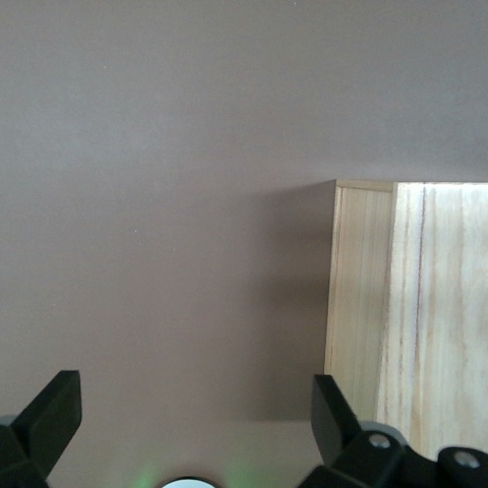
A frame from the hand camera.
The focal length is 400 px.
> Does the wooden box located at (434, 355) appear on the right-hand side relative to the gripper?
yes
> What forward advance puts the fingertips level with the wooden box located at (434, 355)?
roughly 26.0 centimetres
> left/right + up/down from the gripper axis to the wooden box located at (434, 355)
right by 24.3 centimetres; down by 7.8 centimetres
